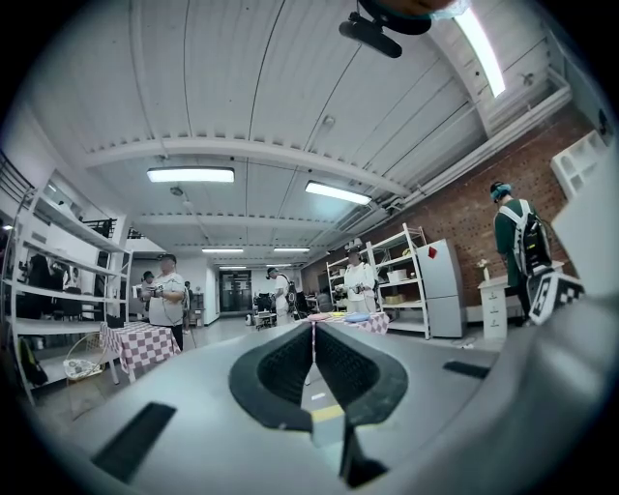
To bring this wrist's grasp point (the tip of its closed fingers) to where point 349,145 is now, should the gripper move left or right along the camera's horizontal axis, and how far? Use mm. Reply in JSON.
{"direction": "right", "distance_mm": 501}

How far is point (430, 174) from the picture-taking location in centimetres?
225.0

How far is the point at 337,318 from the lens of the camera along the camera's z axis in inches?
54.53

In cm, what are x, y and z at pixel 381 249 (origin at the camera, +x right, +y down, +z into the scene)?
(166.5, -0.1, 333.0)

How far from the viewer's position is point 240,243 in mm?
4597

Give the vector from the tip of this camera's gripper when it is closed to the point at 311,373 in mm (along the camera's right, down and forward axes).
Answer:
(-17, 1657, 1547)

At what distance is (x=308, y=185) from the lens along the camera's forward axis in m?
1.940

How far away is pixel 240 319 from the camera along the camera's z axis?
483.8 cm

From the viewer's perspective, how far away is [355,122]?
138.0cm

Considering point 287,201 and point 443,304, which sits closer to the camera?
point 443,304

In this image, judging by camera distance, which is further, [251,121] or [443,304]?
[443,304]

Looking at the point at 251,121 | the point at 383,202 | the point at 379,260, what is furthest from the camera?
the point at 379,260

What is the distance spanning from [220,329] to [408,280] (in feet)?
16.951

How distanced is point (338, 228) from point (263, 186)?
226.6 centimetres

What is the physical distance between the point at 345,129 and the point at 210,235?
13.546 feet

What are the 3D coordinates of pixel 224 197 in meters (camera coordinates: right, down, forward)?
(-1.654, -0.989, 2.426)

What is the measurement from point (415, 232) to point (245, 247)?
4839 mm

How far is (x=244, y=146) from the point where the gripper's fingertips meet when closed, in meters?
2.009

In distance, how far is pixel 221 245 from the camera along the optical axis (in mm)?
4494

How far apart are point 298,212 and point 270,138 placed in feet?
6.233

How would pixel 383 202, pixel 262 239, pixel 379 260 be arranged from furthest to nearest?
pixel 262 239 > pixel 379 260 > pixel 383 202

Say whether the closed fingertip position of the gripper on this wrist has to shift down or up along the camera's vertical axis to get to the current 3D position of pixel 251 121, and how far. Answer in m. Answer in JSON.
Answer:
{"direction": "up", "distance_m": 1.490}

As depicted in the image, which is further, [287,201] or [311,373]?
[287,201]

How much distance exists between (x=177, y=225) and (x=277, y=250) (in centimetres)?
288.6

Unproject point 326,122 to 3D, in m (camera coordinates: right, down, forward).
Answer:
(0.158, -1.462, 1.349)

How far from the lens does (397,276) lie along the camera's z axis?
8.419 ft

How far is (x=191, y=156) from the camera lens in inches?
56.03
